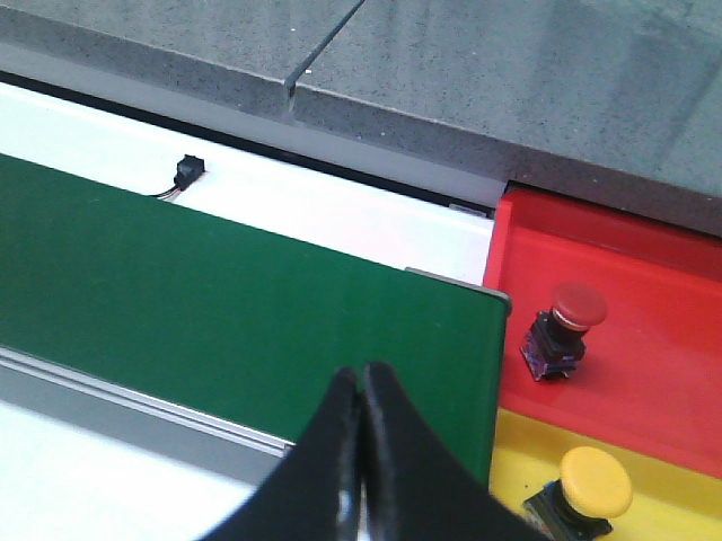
Query: Dragging the red tray @ (643,393) to the right in the image: toward the centre or away from the centre?
Result: Away from the centre.
Query: Was the camera aimed too far right to have the yellow cap @ (595,481) centred?
Result: No.
